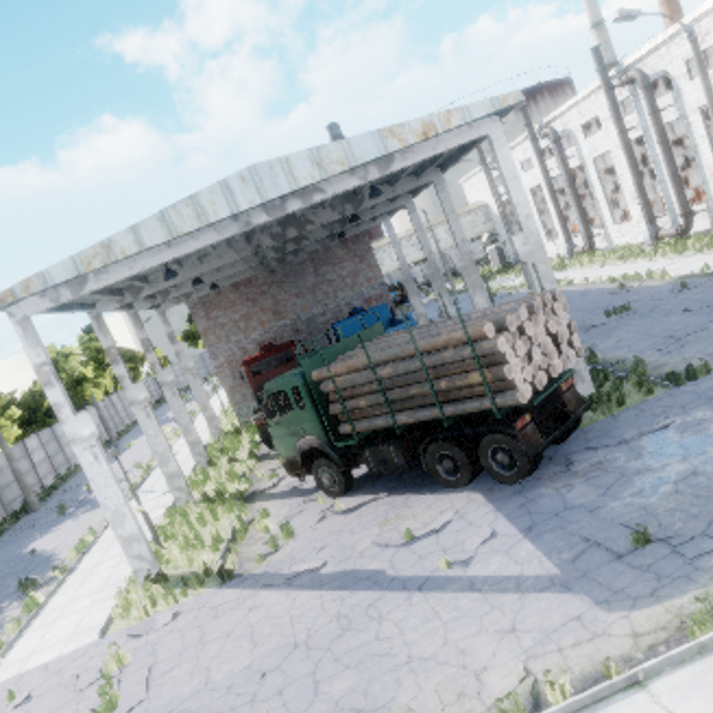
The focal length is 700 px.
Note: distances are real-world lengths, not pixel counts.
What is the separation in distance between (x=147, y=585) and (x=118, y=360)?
31.4 ft

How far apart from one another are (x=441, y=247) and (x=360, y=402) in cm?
6308

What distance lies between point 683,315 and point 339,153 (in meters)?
13.8

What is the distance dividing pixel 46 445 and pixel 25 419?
11.6m

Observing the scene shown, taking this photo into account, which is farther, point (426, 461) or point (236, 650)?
point (426, 461)

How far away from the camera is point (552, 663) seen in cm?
864

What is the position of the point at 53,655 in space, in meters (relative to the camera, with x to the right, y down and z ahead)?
(-7.07, 7.02, 16.23)

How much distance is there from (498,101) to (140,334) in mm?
18969

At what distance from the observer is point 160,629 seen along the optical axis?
15143 millimetres

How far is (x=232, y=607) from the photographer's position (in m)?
14.7

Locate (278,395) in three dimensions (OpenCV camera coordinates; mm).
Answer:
(-3779, 1978, 33965)

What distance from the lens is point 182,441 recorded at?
44457 mm

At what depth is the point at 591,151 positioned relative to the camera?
51.2 m

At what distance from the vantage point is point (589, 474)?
13962 mm

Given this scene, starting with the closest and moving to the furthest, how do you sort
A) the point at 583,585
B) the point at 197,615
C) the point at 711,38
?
the point at 583,585, the point at 197,615, the point at 711,38

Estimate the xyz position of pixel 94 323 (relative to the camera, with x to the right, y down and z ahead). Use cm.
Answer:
(-908, -108, 2470)

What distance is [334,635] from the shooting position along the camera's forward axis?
11.7 meters

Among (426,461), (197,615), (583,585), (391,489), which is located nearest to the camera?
(583,585)

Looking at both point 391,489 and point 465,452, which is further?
point 391,489

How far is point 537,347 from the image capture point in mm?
14764

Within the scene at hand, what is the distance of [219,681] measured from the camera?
11.7 metres

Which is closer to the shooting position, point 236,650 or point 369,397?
point 236,650
